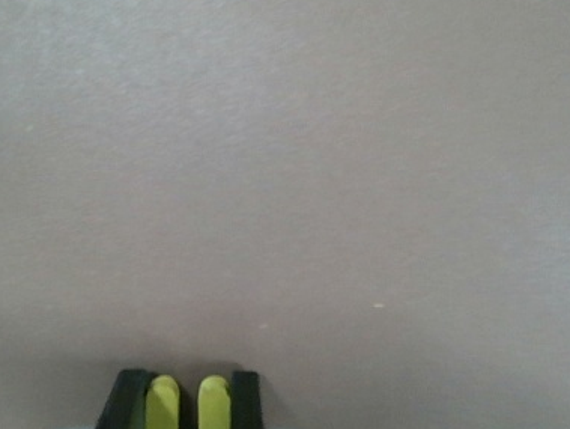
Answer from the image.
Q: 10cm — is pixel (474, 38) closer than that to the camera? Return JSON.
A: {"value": false}
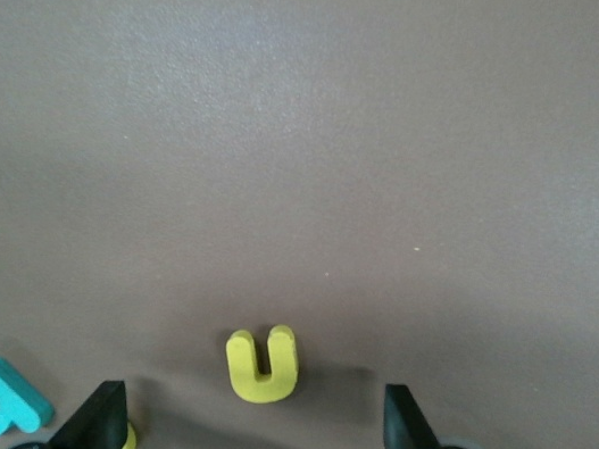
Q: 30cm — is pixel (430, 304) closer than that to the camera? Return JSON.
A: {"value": true}
